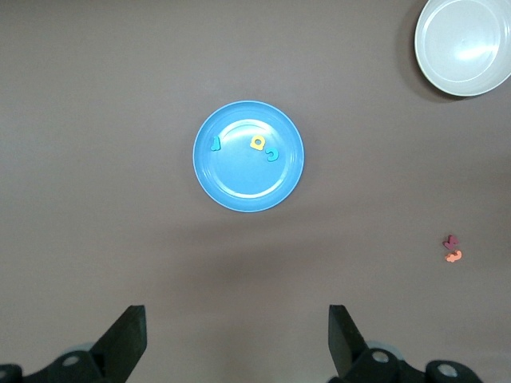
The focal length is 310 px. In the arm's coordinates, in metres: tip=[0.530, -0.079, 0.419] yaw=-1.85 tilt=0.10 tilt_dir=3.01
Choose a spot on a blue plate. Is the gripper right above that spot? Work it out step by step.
Blue plate: pixel (249, 157)
Spot straight below the gripper: (249, 187)
Offset right in the image ≈ 0.002 m
Offset up in the image ≈ 0.055 m
Image right, in the arm's axes = (cos(yaw), sin(yaw)) = (cos(-1.85), sin(-1.85)) = (-0.276, -0.961)
Image up, in the arm's axes = (-sin(yaw), cos(yaw)) = (0.961, -0.276)
Move = offset right × image right + offset up × image up = 0.002 × (-0.276, -0.961) + 0.055 × (0.961, -0.276) = (0.052, -0.017) m
New position = tip + move = (0.530, -0.079) + (0.052, -0.017) = (0.582, -0.096) m
Distance to move = √(0.052² + (-0.017)²) = 0.055 m
Lined up (within 0.02 m)? 0.055 ≥ 0.02, so no
